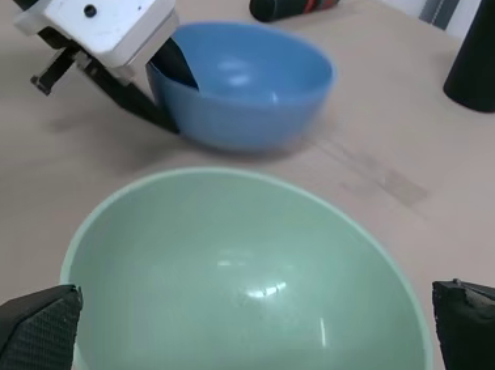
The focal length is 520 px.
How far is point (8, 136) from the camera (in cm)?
32.7
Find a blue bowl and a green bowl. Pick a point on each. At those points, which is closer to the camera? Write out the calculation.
Blue bowl: at (265, 81), depth ≈ 40.1 cm
Green bowl: at (253, 352), depth ≈ 23.9 cm
Comparison: 23.9 < 40.1
Closer: green bowl
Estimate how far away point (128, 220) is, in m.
0.219
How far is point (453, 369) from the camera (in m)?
0.091
